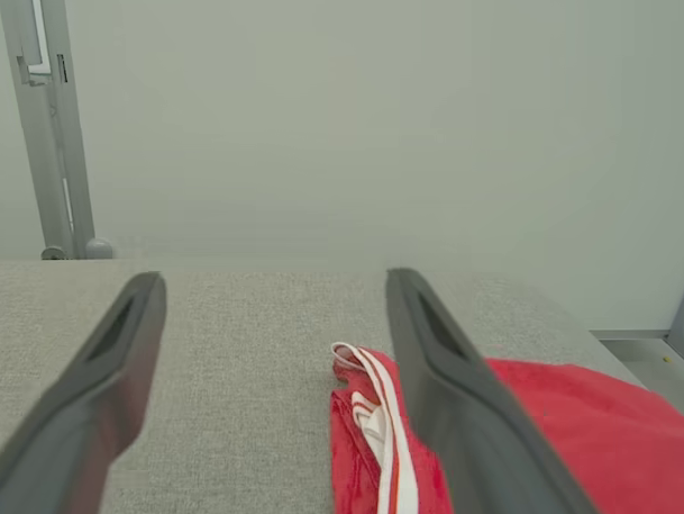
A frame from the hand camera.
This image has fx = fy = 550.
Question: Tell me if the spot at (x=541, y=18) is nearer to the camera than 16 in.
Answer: nope

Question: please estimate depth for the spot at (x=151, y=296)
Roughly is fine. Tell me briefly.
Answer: Depth: 4 in.

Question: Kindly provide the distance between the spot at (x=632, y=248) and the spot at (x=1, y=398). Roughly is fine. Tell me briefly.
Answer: About 36 in apart.

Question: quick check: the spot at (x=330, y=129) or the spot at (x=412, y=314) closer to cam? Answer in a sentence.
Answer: It looks like the spot at (x=412, y=314) is nearer.

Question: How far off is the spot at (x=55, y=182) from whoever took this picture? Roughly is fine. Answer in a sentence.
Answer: It's about 28 in away.

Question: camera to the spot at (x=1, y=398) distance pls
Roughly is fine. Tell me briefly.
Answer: Around 11 in.

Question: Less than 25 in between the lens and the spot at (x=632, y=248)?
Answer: nope

